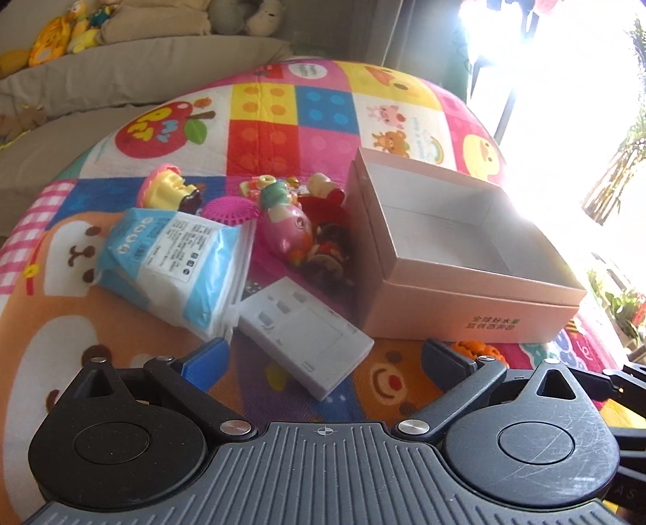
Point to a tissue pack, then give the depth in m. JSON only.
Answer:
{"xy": [174, 263], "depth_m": 0.163}

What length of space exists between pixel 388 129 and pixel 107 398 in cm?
51.5

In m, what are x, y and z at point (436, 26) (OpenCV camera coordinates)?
(0.429, -0.913, 0.817)

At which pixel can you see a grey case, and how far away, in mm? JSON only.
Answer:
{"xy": [307, 343], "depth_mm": 169}

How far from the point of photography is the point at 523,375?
81 mm

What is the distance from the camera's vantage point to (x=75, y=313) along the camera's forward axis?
0.159 m

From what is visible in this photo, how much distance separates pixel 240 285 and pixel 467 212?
12.21 inches

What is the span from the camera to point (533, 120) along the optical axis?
78.09 inches

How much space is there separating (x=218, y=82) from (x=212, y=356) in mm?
478

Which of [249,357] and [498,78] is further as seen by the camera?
[498,78]

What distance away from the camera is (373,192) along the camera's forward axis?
222 mm

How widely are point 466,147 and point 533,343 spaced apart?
17.40 inches

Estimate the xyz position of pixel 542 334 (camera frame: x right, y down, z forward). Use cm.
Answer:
(19.8, 6.1, 21.6)

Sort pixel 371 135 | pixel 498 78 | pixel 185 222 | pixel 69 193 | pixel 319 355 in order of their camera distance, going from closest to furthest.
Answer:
pixel 319 355, pixel 185 222, pixel 69 193, pixel 371 135, pixel 498 78

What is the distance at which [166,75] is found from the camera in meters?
0.841

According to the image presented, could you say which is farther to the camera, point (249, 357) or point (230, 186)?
point (230, 186)

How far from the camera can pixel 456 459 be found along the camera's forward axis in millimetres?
47

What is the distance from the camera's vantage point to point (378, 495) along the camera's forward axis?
4.1 cm

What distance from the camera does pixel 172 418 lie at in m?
0.059
